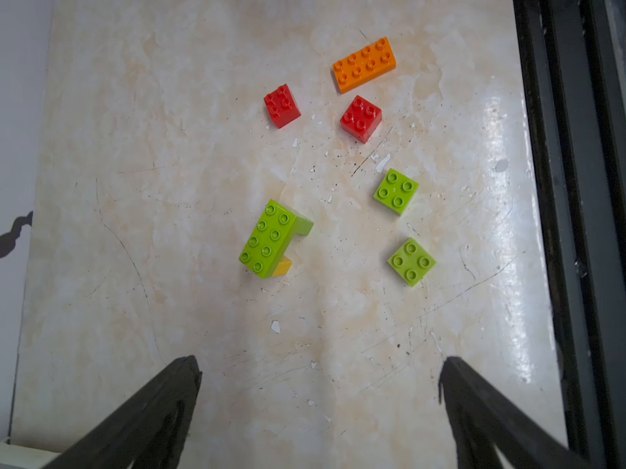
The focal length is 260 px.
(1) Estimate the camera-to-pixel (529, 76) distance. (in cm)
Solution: roughly 24.8 cm
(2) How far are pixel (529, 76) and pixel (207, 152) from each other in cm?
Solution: roughly 36.4 cm
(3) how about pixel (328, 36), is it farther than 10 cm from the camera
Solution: yes
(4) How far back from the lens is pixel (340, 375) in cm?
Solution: roughly 27.4 cm
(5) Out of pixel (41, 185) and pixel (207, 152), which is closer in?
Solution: pixel (207, 152)
